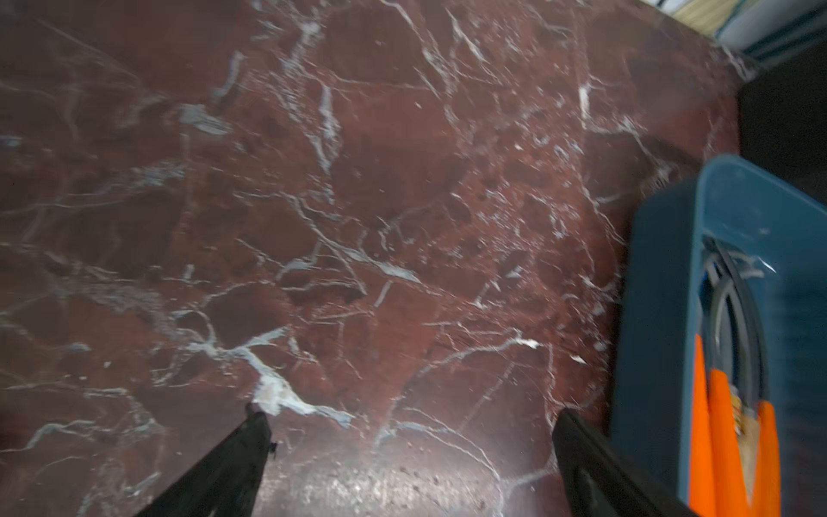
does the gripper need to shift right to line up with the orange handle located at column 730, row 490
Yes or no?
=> yes
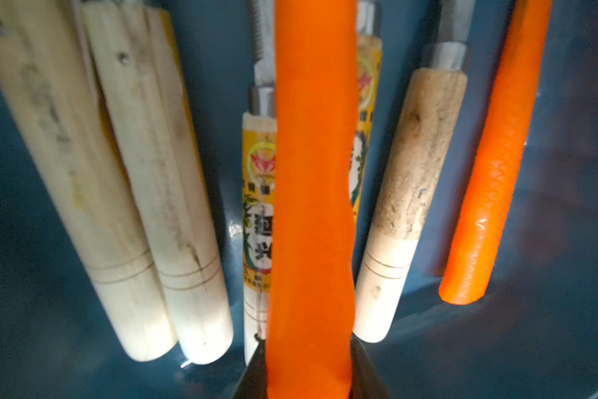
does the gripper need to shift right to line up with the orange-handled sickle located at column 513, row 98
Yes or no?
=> yes
